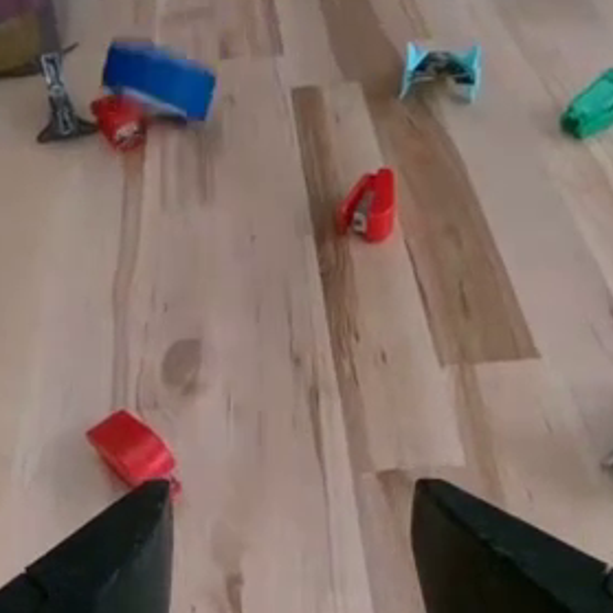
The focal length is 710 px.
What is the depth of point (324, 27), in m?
0.49
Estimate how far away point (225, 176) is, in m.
0.39
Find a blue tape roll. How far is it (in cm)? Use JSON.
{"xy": [165, 80], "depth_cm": 40.1}
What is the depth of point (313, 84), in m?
0.44
